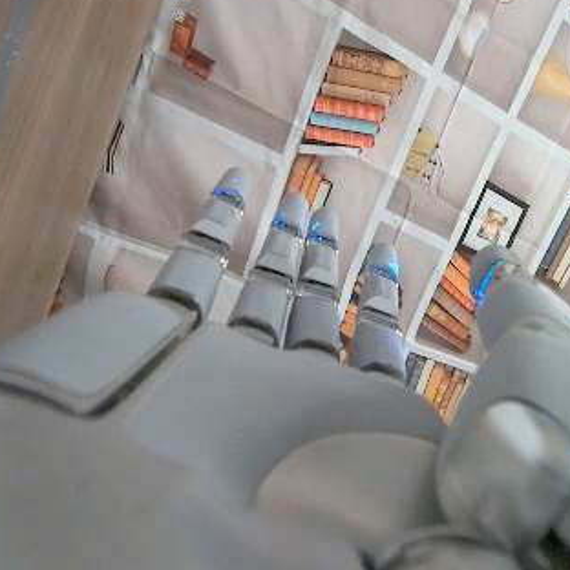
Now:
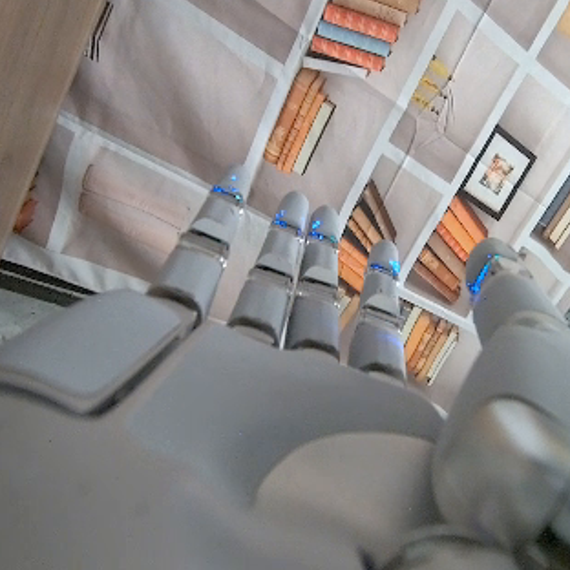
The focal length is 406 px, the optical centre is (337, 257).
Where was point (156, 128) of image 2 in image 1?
[168, 225]
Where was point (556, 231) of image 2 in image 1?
[558, 271]
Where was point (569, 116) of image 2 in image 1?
[555, 164]
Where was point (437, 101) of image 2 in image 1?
[427, 167]
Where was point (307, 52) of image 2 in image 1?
[302, 140]
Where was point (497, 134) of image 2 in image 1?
[488, 189]
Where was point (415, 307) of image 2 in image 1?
[428, 360]
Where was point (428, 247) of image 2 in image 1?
[434, 301]
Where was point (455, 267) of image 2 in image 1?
[463, 317]
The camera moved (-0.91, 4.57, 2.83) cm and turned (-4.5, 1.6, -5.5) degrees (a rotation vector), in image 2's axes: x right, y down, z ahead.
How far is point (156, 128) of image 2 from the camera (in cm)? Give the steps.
In image 1: (168, 225)
Lens distortion: small, but non-square pixels can throw off triangulation
Estimated depth ≈ 52.9 cm
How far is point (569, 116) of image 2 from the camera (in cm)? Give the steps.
In image 1: (555, 164)
Lens distortion: small, but non-square pixels can throw off triangulation
Estimated depth ≈ 63.0 cm
